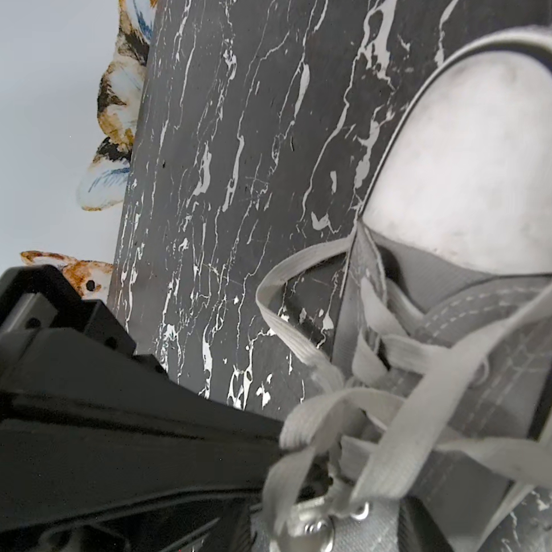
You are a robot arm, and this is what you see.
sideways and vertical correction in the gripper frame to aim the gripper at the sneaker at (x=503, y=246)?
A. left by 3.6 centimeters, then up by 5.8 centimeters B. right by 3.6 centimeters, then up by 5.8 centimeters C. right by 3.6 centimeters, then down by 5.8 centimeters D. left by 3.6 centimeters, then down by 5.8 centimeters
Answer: B
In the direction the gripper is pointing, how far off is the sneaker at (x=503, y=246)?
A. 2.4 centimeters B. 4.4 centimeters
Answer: A
